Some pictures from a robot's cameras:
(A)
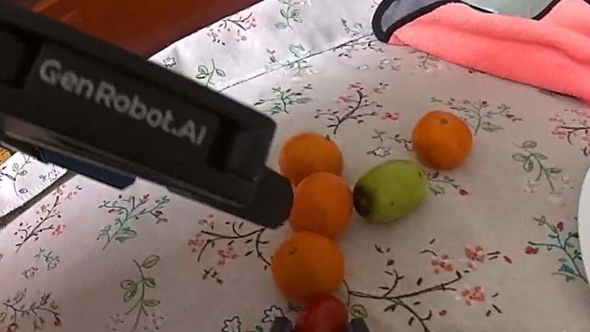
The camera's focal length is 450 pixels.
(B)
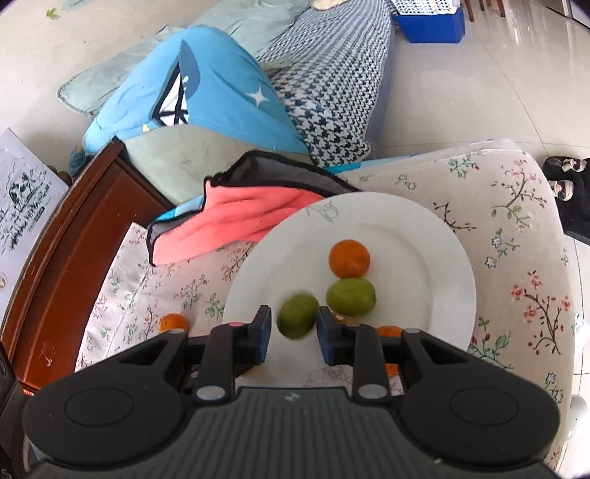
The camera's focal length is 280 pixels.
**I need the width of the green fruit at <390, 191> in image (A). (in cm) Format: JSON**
{"result_cm": 3.8}

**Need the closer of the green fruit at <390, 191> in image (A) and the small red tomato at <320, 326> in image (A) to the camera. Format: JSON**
{"result": "small red tomato"}

